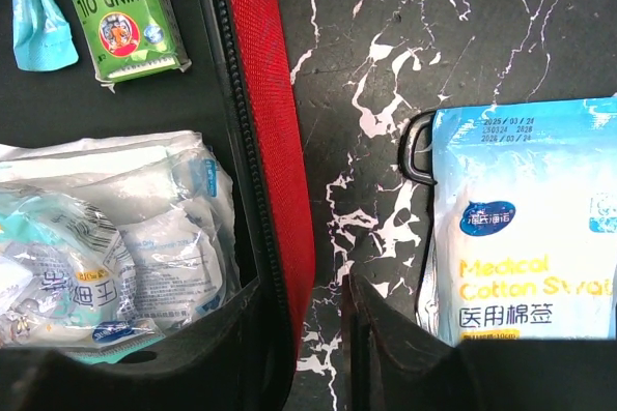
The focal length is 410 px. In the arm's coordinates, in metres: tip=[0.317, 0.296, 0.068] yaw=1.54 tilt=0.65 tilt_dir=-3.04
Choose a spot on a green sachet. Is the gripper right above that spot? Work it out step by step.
Green sachet: pixel (129, 23)
Going straight down, the gripper lands at: (307, 280)
Offset right in the picture ~ -0.069 m
Offset up in the picture ~ 0.092 m
Picture right, in the arm's axes = (cos(yaw), sin(yaw)) = (cos(1.54), sin(1.54)) = (0.031, 1.000)
Picture up, in the arm's axes = (-sin(yaw), cos(yaw)) = (-1.000, 0.031)
Move = offset right * picture right + offset up * picture up = -0.069 * (0.031, 1.000) + 0.092 * (-1.000, 0.031) = (-0.094, -0.066) m
Target = tip + move = (0.317, 0.296) + (-0.094, -0.066) = (0.223, 0.230) m
Length of the move = sqrt((-0.094)**2 + (-0.066)**2) = 0.115 m
Lined up (within 0.02 m)? 0.115 >= 0.02, so no
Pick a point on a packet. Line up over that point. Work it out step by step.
Packet: pixel (541, 188)
Going straight down, the gripper lands at: (307, 280)
Offset right in the picture ~ 0.096 m
Offset up in the picture ~ 0.031 m
Picture right, in the arm's axes = (cos(yaw), sin(yaw)) = (cos(1.54), sin(1.54)) = (0.031, 1.000)
Picture up, in the arm's axes = (-sin(yaw), cos(yaw)) = (-1.000, 0.031)
Move = offset right * picture right + offset up * picture up = 0.096 * (0.031, 1.000) + 0.031 * (-1.000, 0.031) = (-0.028, 0.097) m
Target = tip + move = (0.317, 0.296) + (-0.028, 0.097) = (0.289, 0.393) m
Length of the move = sqrt((-0.028)**2 + 0.097**2) = 0.101 m
Lined up before the move (within 0.02 m)? 0.101 >= 0.02, so no
